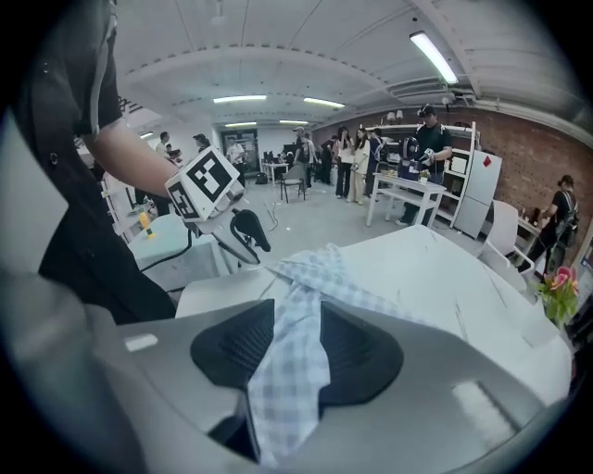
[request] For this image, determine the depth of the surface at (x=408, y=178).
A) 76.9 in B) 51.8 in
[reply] B
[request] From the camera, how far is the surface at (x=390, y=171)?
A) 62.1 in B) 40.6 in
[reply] A
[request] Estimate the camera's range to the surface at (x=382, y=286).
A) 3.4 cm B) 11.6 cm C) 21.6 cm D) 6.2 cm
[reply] C
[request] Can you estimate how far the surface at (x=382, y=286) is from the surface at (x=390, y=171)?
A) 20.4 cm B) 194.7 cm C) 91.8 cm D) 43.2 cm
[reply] B
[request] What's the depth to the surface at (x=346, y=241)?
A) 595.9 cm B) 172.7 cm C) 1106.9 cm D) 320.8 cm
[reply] B
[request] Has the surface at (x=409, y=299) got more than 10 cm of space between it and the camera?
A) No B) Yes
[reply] B
